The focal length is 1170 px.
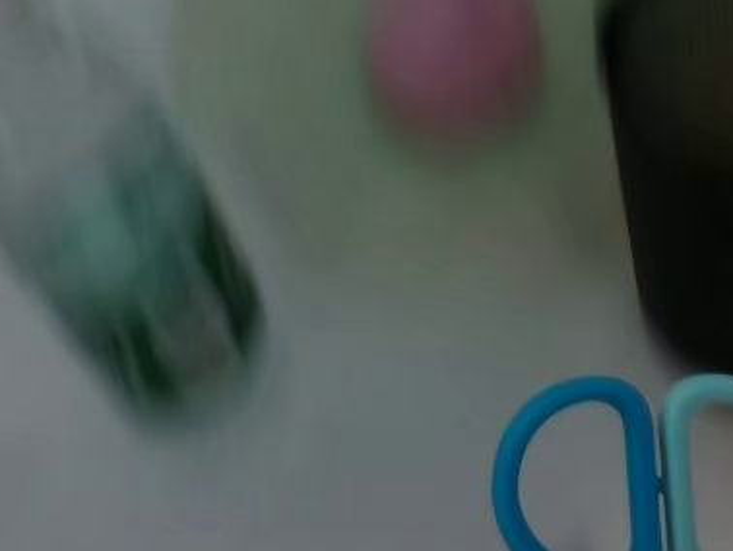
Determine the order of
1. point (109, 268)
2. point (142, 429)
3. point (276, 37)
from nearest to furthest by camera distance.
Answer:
point (109, 268)
point (142, 429)
point (276, 37)

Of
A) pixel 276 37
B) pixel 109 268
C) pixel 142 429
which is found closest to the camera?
pixel 109 268

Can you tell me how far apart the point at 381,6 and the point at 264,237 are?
0.299 feet

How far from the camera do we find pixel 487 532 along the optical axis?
342 mm

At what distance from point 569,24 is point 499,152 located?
0.06m

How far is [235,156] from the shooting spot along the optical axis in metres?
0.44

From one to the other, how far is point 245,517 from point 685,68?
18.9 centimetres

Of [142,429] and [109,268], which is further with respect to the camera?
[142,429]

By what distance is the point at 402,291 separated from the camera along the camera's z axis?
391mm

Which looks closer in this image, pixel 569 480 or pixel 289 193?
pixel 569 480

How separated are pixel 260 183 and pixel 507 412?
0.430 feet

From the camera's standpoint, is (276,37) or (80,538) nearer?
(80,538)

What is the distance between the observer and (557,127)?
405 millimetres

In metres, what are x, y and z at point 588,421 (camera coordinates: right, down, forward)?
(0.066, 0.043, 0.351)

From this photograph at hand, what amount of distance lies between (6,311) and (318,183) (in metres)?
0.12

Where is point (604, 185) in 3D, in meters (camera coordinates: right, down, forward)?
(0.079, -0.030, 0.389)

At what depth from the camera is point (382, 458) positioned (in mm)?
363

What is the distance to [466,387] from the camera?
367 mm

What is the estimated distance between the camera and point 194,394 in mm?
387

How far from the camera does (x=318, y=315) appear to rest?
395 mm

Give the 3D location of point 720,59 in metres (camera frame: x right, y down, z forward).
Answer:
(0.084, -0.052, 0.277)

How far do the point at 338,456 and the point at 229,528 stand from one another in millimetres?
39

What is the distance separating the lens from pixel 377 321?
388 millimetres
